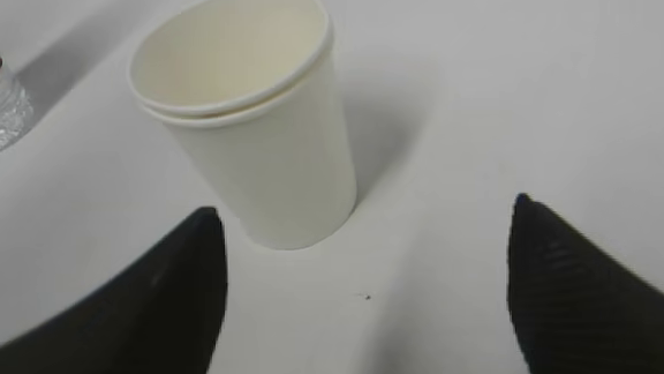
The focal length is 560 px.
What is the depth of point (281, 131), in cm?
19.1
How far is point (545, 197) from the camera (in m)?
0.236
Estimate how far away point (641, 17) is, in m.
0.308
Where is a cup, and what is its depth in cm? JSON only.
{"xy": [266, 134], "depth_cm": 19.0}
